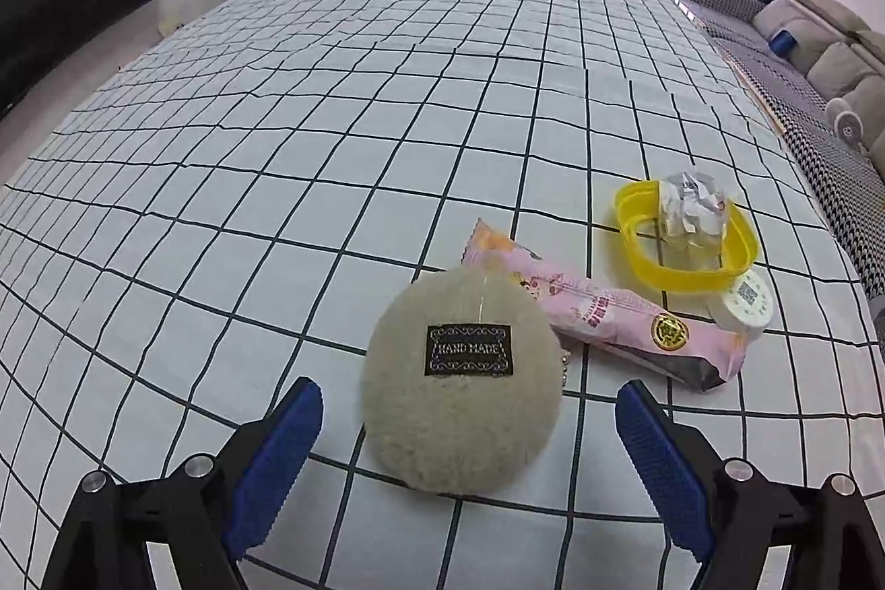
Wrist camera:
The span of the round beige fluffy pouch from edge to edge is 5.9 cm.
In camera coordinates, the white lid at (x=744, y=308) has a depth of 16.4 cm.
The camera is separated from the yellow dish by 20.5 cm.
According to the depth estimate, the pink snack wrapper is 13.5 cm from the camera.
